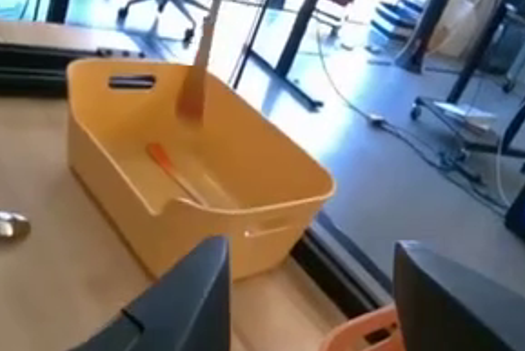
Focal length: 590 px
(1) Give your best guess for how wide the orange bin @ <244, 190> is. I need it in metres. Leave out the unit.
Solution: 0.214
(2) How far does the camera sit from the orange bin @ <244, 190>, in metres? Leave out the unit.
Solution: 0.508
